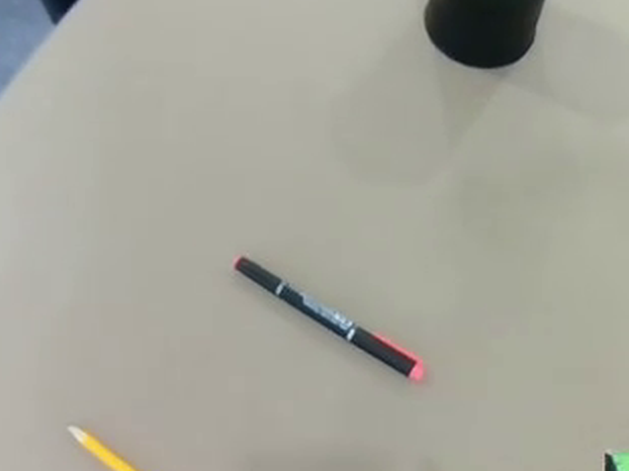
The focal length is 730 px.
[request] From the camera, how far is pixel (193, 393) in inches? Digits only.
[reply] 17.4
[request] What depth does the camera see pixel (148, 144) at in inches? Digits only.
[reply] 19.7
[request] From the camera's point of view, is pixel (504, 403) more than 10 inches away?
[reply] yes
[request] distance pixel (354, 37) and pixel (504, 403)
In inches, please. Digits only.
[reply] 10.8
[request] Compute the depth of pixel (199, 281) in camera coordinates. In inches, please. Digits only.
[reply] 18.3
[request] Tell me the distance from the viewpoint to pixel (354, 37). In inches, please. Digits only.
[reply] 20.3
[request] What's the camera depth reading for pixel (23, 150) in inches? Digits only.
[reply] 19.9
